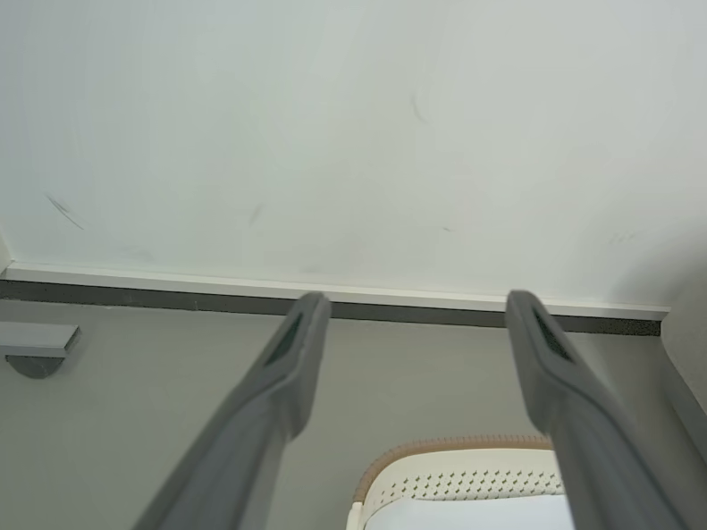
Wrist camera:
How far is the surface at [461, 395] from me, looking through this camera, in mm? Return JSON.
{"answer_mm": 648}
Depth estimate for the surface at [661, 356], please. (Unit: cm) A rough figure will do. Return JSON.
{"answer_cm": 61}
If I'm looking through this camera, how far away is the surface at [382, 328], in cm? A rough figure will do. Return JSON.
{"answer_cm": 75}
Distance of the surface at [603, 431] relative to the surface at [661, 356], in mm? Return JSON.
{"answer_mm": 707}
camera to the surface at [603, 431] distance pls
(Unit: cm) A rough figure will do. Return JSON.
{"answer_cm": 6}
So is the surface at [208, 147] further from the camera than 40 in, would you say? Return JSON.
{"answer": false}
